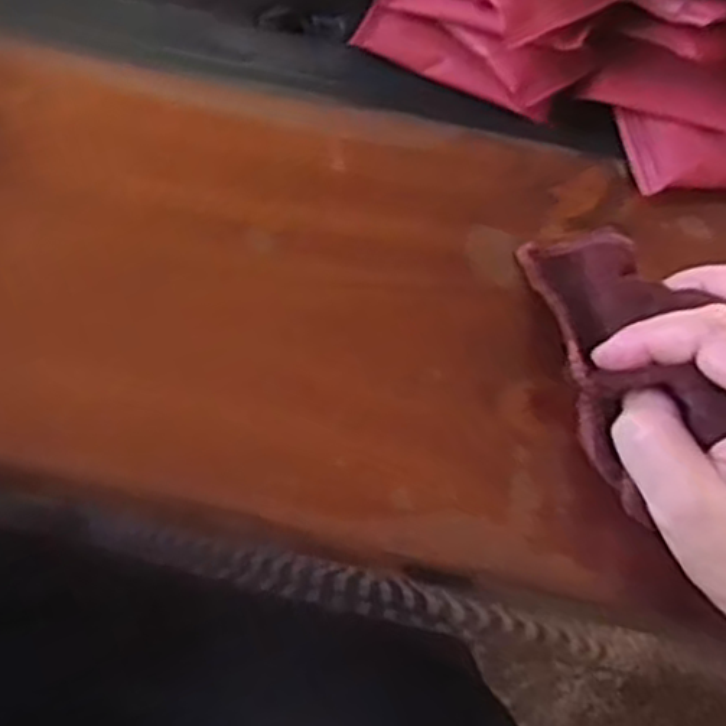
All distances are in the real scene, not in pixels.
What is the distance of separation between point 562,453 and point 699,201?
0.433 feet

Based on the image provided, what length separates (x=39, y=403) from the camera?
34.4 centimetres

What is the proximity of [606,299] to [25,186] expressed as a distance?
0.232 metres

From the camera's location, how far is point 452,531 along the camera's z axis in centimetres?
37.9

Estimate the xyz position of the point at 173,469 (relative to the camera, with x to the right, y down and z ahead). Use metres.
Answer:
(-0.073, 0.040, 0.352)

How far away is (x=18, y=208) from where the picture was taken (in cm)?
35.8

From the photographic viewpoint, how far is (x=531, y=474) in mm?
392

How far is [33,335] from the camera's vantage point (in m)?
0.348

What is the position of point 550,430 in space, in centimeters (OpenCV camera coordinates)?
(6.9, 2.5, 39.9)

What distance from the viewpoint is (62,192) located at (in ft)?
1.185

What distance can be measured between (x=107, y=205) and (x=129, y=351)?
0.061 m

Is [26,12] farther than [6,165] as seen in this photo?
Yes

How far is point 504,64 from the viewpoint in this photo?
16.62 inches

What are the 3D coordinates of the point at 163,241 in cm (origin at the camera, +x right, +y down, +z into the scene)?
(-8.1, -4.9, 36.5)

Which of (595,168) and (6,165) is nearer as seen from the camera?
(6,165)

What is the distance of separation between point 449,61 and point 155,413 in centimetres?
20.7

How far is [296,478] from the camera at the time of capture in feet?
1.194

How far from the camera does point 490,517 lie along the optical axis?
0.383m

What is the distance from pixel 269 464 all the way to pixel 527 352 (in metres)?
0.116

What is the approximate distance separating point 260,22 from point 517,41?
0.389 ft
